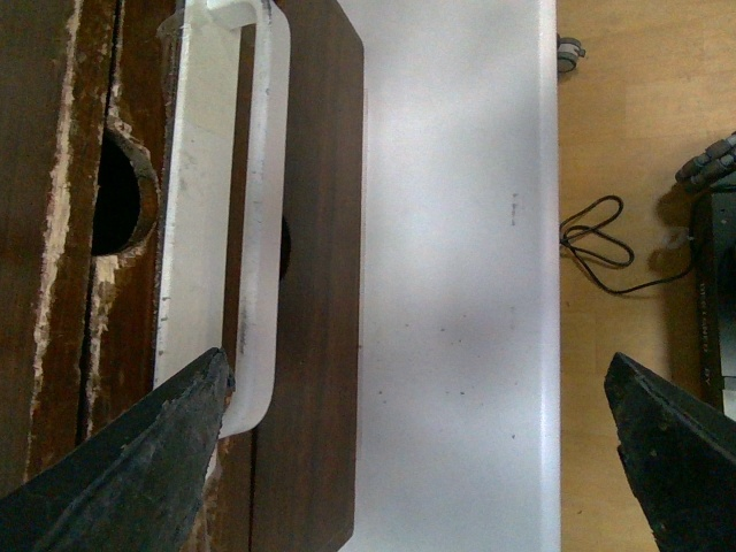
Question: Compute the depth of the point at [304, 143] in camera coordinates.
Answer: 24.9 cm.

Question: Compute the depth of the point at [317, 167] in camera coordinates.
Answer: 26.4 cm.

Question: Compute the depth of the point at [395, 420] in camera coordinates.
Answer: 30.5 cm.

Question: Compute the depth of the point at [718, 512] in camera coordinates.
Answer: 7.0 cm.

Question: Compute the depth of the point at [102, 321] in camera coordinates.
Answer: 14.2 cm.

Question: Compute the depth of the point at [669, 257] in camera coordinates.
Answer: 89.2 cm.

